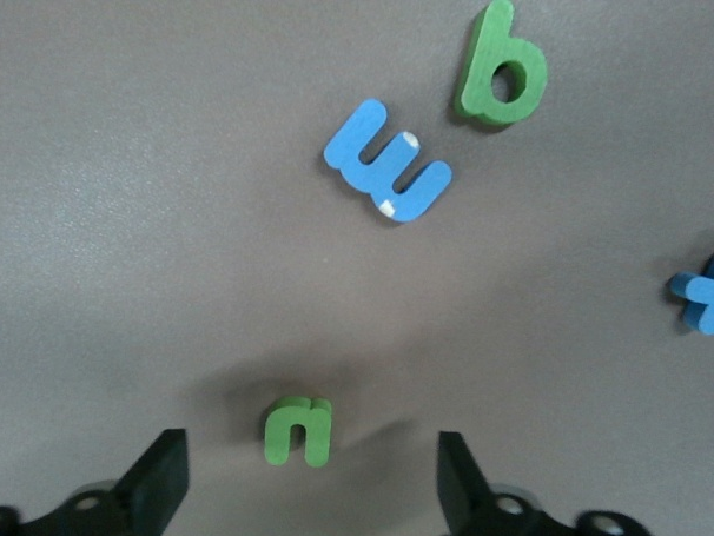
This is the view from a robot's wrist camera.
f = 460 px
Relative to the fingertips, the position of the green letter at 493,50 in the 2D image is higher.
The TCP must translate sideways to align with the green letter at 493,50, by 5.5 cm right.
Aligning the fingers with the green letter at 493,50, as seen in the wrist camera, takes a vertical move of 13.4 cm up.
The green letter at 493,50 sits 13.3 cm from the camera.
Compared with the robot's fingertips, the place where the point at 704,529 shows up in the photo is lower.
